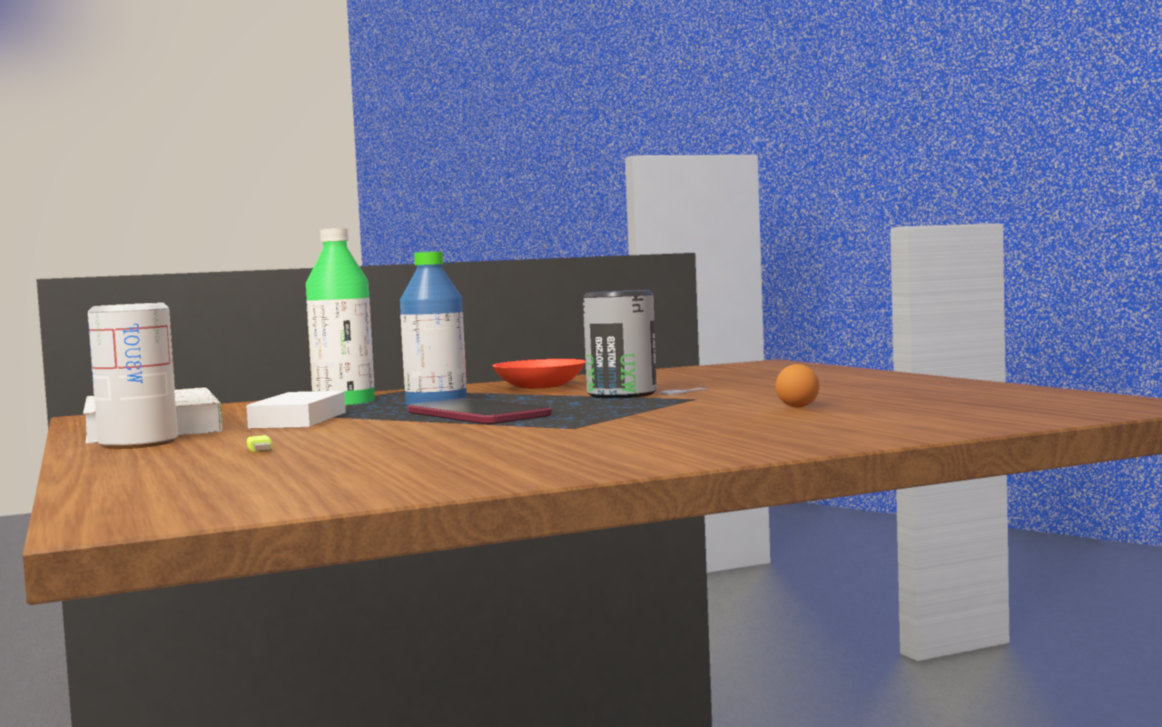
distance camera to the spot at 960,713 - 2.50 metres
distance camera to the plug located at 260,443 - 0.98 metres
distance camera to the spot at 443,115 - 5.99 metres
